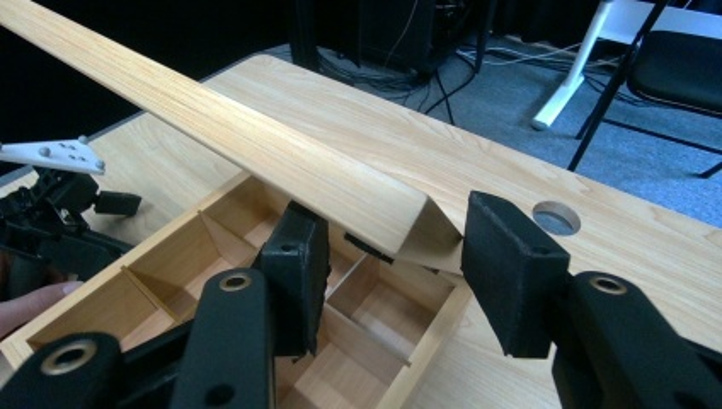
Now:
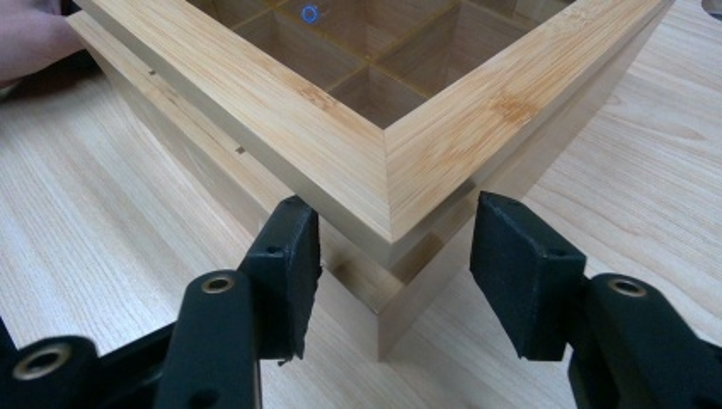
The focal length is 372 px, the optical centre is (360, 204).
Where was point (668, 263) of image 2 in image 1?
out of view
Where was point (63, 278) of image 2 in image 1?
out of view
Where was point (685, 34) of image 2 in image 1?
hidden
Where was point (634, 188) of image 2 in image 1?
out of view
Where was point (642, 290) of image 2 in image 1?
on the gripper
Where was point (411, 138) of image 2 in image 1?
out of view
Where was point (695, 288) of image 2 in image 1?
out of view
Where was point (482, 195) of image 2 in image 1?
on the gripper
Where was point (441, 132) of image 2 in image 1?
out of view
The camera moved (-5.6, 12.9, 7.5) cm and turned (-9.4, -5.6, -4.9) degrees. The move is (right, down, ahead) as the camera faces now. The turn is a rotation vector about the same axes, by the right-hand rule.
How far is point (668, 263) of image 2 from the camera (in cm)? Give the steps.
Match in image 1: out of view, so can't triangulate
Depth by eye ≈ 18.6 cm
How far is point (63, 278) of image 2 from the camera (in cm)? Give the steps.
Match in image 1: out of view, so can't triangulate
Depth by eye ≈ 19.5 cm
